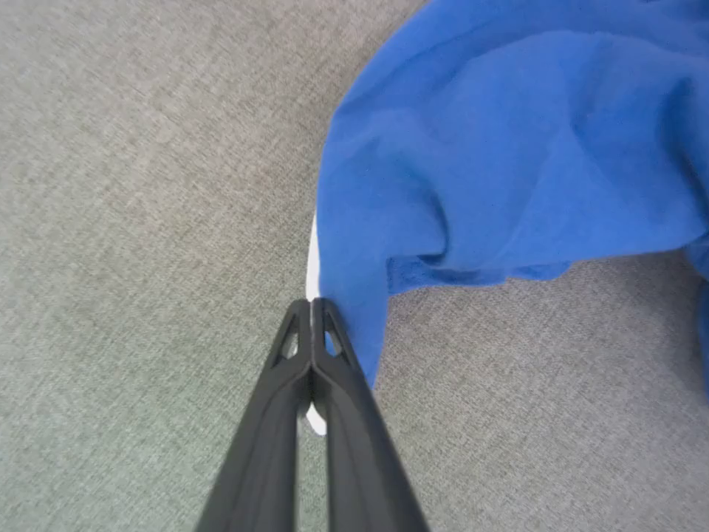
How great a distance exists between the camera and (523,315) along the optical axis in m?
0.147

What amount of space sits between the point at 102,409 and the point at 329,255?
0.344 ft

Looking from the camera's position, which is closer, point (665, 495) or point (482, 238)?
point (482, 238)

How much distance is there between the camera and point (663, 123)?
4.17 inches

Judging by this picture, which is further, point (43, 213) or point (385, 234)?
point (43, 213)

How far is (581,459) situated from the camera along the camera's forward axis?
0.150m

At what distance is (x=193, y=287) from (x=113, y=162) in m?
0.059

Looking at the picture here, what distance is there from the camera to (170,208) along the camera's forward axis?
13.3 centimetres

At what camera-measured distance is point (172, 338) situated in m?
0.131

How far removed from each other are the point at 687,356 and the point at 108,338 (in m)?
0.229

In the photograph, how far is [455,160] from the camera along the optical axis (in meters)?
0.103

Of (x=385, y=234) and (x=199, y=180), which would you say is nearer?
(x=385, y=234)

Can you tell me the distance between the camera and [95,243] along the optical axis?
13.0cm

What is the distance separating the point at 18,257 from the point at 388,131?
14.6cm

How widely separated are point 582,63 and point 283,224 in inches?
4.24

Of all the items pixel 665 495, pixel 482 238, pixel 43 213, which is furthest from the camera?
pixel 665 495

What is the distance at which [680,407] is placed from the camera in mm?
153

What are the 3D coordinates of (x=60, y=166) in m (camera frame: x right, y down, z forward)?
(-0.115, -0.039, 0.131)

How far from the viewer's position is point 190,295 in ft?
0.435

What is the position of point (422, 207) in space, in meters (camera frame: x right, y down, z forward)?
(0.019, -0.017, 0.105)

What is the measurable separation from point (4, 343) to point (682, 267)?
0.268 m

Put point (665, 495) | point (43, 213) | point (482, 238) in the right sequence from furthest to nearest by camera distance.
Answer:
1. point (665, 495)
2. point (43, 213)
3. point (482, 238)

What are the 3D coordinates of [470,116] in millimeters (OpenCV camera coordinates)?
(33, -43, 105)
